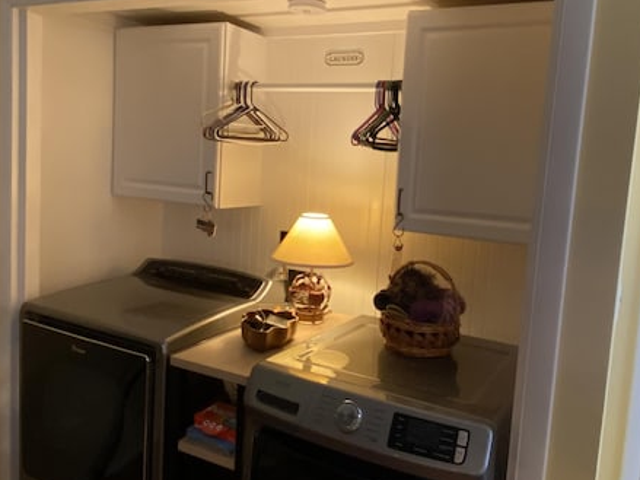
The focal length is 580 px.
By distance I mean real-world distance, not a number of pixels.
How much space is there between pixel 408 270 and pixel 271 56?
1078 mm

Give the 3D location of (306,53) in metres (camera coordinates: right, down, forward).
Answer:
(-0.05, -0.72, 2.20)

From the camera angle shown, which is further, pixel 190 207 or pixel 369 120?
pixel 190 207

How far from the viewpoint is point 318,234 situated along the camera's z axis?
6.41 ft

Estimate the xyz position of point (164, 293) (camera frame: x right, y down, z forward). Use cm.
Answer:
(-60, 21, 223)

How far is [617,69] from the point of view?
107cm

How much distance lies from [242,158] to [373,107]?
54 cm

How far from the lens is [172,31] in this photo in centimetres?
212

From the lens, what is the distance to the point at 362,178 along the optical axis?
2.14m

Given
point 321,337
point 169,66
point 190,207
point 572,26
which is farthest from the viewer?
point 190,207

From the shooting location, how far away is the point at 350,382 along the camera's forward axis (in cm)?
147

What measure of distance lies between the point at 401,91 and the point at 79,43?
4.11 feet

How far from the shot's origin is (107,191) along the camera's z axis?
238cm

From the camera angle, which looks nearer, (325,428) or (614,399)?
(325,428)

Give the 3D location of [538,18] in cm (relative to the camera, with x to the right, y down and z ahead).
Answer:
(57, -58, 148)

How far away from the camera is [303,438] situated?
146 centimetres

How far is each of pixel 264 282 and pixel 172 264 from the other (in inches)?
19.1

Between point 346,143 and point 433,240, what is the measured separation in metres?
0.49

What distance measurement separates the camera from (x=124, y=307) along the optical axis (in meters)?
2.05

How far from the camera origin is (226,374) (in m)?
1.65

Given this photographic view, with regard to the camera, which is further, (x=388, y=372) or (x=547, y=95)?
(x=388, y=372)

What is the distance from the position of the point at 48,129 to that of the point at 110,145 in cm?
27

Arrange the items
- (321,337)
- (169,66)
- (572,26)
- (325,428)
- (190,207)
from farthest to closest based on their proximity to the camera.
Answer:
(190,207) → (169,66) → (321,337) → (325,428) → (572,26)
